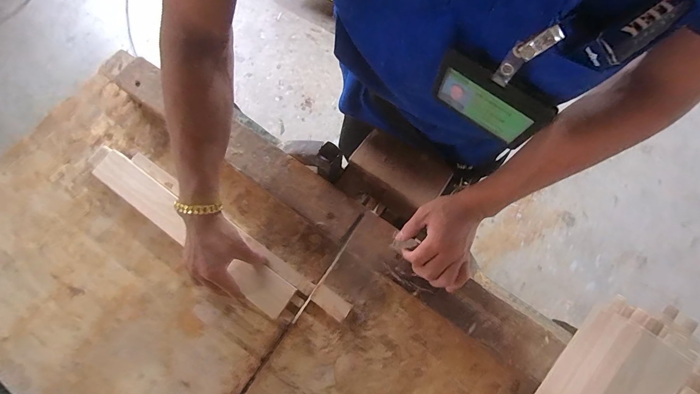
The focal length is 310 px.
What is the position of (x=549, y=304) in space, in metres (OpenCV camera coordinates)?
(0.743, 0.399, 1.143)

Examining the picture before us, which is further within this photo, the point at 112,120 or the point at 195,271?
the point at 112,120

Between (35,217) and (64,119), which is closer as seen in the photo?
(35,217)

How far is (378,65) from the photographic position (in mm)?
360

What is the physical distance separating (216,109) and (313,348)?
36.0 cm

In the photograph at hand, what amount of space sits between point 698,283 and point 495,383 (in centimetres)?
135.5

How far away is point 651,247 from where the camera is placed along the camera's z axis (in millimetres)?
1252

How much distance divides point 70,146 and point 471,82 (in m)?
0.67

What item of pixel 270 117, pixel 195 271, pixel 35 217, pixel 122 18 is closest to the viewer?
pixel 195 271

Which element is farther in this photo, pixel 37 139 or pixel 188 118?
pixel 37 139

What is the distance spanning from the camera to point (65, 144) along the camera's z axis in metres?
0.55

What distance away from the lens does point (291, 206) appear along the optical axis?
48.3cm

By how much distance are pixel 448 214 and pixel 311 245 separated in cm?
22.5

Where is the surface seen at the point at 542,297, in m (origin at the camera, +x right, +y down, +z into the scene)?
(0.726, 0.378, 1.155)

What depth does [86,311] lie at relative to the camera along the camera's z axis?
48.4 centimetres

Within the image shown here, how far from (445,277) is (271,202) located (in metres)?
0.30

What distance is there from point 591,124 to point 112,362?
691mm

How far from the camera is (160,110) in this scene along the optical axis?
0.54m

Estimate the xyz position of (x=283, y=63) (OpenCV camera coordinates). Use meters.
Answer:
(-0.323, -0.647, 1.487)

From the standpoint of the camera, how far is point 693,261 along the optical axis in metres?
1.22

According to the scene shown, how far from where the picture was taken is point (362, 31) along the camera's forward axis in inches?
12.70

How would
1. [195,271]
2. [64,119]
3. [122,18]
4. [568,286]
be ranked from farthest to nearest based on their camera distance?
[122,18]
[568,286]
[64,119]
[195,271]

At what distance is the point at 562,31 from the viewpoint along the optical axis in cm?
18.9
